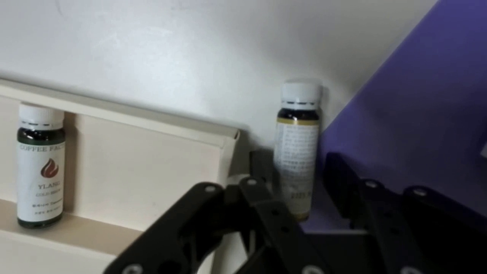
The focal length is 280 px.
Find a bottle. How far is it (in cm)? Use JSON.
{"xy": [296, 148], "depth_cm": 14.9}
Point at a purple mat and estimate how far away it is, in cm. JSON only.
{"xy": [418, 95], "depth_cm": 16.1}
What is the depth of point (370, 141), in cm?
16.9
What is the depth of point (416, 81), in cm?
15.9
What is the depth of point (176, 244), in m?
0.087
